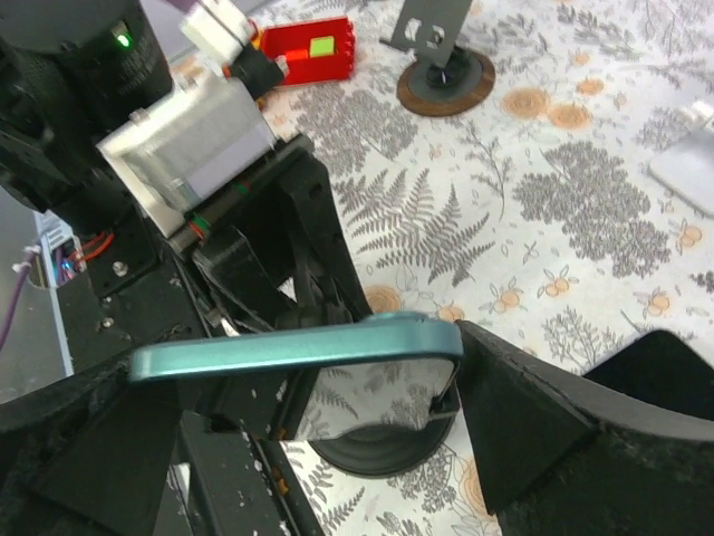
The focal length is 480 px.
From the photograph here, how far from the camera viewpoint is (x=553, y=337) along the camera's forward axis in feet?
1.107

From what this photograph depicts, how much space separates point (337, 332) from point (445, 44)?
15.13 inches

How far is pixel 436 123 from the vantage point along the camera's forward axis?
1.517 feet

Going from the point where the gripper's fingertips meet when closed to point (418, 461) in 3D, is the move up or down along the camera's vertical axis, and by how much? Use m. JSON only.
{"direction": "down", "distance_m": 0.104}

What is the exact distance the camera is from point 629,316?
333 millimetres

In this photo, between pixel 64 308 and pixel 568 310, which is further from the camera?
pixel 64 308

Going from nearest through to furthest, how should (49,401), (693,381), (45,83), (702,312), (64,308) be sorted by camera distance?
(49,401), (45,83), (693,381), (702,312), (64,308)

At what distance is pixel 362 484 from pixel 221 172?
243 mm

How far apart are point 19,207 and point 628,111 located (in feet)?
2.135

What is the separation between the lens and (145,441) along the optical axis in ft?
0.357

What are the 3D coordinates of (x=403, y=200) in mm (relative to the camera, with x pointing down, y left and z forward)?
(-59, -39, 426)

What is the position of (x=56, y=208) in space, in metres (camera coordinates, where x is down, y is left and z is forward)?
(-0.056, 0.283, 0.434)

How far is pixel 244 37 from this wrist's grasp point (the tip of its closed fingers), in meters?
0.099

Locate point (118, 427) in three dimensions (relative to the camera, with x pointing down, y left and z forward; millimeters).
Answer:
(33, 49, 95)

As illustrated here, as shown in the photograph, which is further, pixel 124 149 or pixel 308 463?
pixel 308 463

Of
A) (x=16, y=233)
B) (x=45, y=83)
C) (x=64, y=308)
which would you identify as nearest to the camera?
(x=45, y=83)

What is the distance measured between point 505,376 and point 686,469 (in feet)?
0.172

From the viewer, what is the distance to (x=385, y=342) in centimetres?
9.6

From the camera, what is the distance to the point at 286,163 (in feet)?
0.678

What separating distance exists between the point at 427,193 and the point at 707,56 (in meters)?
0.262

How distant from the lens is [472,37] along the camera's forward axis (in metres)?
0.511

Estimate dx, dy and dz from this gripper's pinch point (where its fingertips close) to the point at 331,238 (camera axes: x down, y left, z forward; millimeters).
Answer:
(-34, 1, 83)

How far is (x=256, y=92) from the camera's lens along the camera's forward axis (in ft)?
0.531

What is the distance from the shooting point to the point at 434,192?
42.2cm

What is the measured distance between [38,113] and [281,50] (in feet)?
1.145

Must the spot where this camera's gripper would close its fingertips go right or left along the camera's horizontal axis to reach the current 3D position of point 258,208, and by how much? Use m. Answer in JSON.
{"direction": "left", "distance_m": 0.032}
